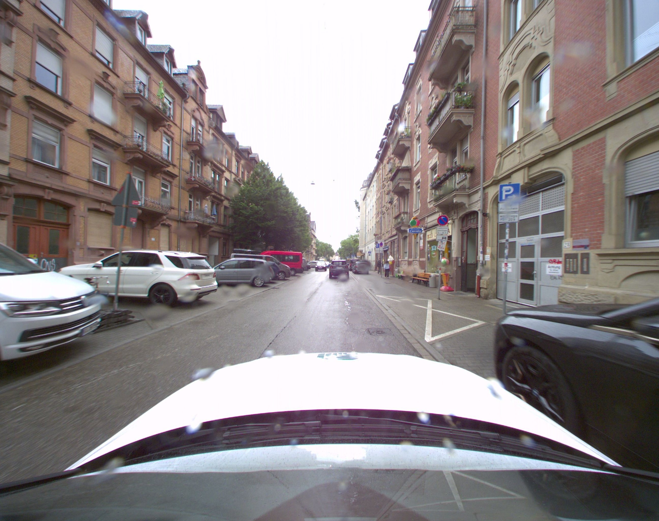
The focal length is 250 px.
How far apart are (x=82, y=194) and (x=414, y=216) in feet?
63.6

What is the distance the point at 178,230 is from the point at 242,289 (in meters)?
12.8

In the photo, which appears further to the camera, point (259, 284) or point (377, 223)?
point (377, 223)

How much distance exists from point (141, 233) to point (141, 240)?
507 mm

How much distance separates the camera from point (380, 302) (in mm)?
8955

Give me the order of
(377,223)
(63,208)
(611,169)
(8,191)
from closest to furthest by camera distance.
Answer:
(611,169), (8,191), (63,208), (377,223)

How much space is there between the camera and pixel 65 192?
41.4 feet

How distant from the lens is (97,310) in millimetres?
4297

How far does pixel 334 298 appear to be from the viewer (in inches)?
391

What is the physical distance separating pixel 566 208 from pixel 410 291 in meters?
6.69

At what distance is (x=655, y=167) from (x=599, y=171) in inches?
35.3

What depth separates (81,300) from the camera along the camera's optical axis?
12.9ft

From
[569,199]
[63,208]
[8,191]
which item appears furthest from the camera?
[63,208]

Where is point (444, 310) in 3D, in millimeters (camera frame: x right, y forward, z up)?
(3250, 7293, -1514)

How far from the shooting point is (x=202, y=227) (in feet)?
83.0

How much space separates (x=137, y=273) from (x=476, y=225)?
12659mm

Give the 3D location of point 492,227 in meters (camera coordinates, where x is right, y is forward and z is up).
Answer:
(5.98, 9.30, 1.16)

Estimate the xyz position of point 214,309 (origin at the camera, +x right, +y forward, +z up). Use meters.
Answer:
(-3.86, 7.99, -1.60)

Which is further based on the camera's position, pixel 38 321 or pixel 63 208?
pixel 63 208

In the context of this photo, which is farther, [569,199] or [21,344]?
[569,199]

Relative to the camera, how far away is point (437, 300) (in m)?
9.21

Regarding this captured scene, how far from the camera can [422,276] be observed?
16.2 metres

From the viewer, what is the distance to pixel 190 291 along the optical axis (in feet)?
25.3
